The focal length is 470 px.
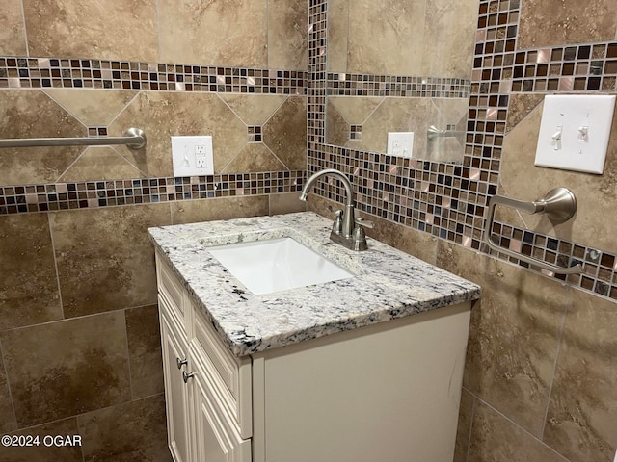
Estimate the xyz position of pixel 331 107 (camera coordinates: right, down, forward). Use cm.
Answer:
(7, -40, 151)

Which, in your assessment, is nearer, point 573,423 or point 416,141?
point 573,423

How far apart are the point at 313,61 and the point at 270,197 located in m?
0.48

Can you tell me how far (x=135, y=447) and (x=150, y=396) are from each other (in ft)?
0.63

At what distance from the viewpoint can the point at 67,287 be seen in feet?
4.61

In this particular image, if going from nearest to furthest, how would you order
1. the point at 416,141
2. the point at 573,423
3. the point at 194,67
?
the point at 573,423 < the point at 416,141 < the point at 194,67

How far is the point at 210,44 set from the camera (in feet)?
4.68

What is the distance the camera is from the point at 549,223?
2.81 feet

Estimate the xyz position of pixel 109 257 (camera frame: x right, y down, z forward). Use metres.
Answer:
(-0.61, 0.08, 1.44)

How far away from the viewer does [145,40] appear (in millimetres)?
1348

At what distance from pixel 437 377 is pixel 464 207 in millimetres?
378

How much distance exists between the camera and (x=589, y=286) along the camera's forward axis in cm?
80

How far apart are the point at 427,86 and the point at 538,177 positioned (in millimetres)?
414

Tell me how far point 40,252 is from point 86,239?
126 millimetres

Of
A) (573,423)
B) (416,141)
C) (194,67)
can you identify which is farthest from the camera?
(194,67)

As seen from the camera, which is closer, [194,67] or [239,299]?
[239,299]

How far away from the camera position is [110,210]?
4.63 feet

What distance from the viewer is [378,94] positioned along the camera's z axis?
134 centimetres

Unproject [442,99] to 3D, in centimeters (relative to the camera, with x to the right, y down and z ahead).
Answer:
(31, -31, 110)

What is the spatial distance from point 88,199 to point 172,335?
47 centimetres

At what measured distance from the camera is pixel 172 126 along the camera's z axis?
143 centimetres

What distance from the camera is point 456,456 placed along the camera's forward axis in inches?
44.4
